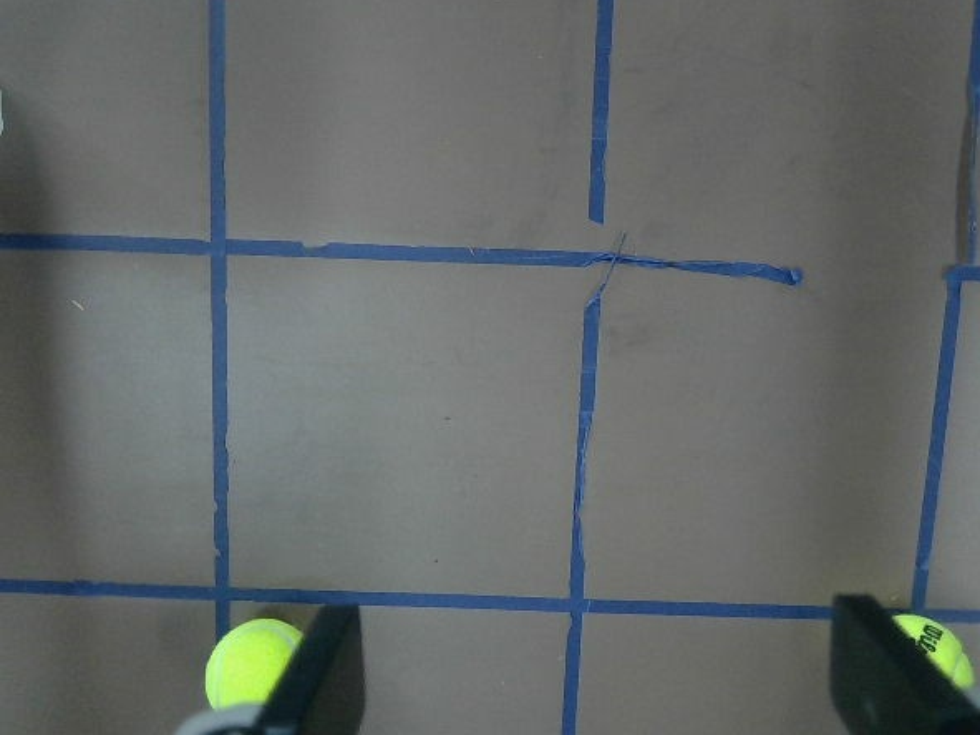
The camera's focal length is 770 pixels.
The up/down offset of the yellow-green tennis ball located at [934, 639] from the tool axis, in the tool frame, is 6.8 inches down.
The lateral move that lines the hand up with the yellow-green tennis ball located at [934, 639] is 9.7 inches to the right.
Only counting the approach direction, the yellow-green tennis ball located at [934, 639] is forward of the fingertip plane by 12.8 inches.
